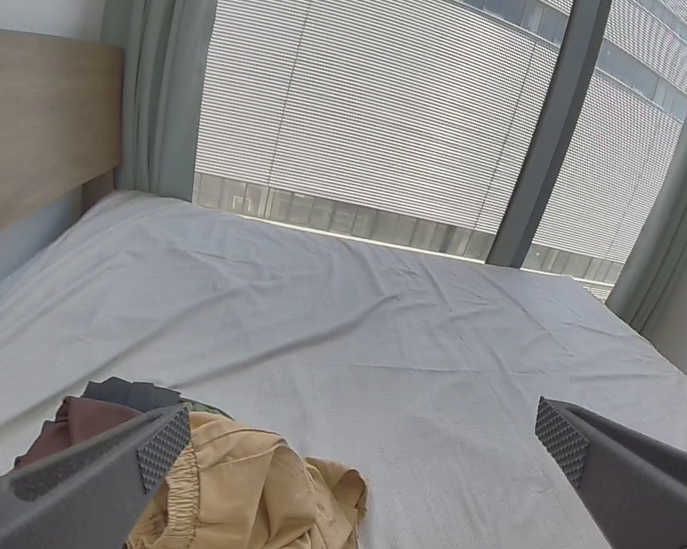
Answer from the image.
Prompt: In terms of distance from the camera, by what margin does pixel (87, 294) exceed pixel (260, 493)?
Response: 34.1cm

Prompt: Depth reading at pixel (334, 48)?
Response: 115.8cm

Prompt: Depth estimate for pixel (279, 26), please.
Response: 109.6cm

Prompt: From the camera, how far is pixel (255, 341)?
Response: 71.8cm

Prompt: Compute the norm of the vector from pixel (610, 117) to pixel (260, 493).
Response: 184.7cm

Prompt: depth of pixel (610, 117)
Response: 132.4cm

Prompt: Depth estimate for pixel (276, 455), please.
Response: 36.1cm

